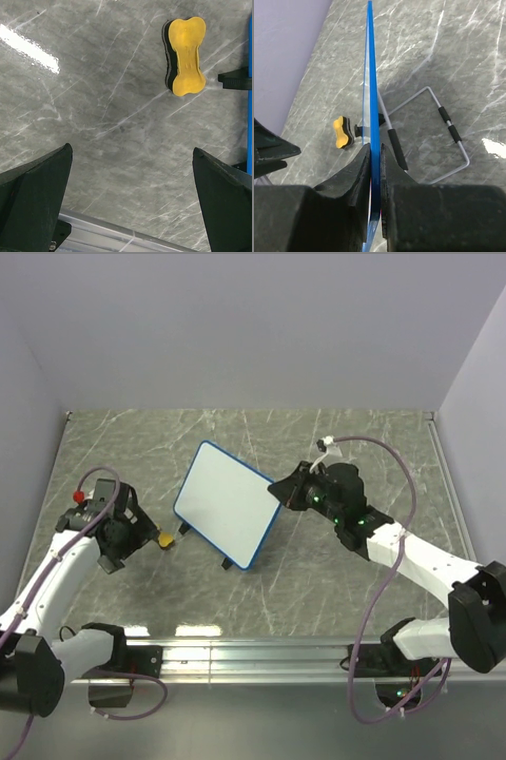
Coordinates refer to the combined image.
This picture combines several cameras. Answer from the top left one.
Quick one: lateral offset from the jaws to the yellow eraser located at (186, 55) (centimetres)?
4.9 centimetres to the right.
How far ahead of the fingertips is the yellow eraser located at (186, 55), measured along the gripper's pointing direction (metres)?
0.098 metres.
